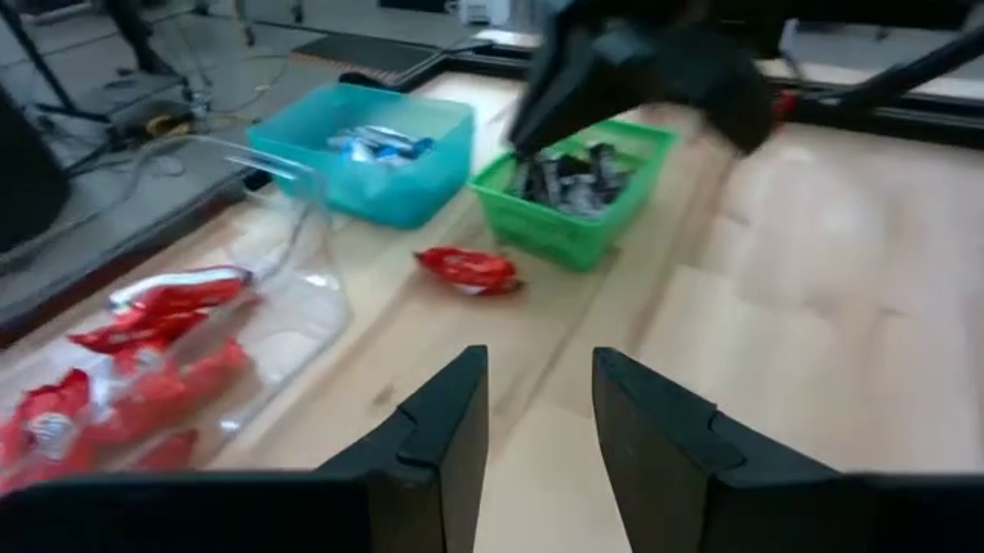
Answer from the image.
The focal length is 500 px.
jaw tip to the green basket at <581, 194> distance (cm) = 27.3
